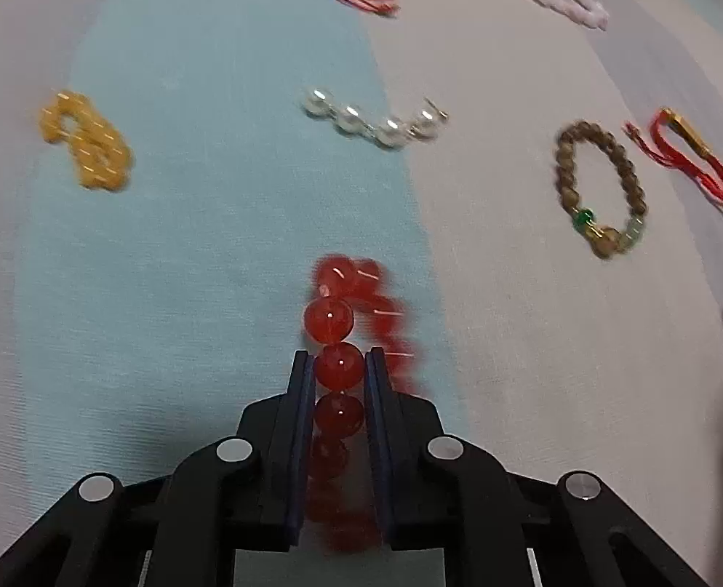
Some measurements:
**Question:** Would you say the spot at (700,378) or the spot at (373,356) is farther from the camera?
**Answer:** The spot at (700,378) is farther.

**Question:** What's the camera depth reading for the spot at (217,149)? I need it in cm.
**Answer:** The spot at (217,149) sits about 15.7 cm away.

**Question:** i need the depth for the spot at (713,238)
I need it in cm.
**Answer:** 18.4 cm from the camera.

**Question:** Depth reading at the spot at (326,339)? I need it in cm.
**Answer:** The depth is 13.1 cm.

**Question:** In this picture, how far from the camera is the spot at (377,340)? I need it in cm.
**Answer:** Maybe 13.8 cm.

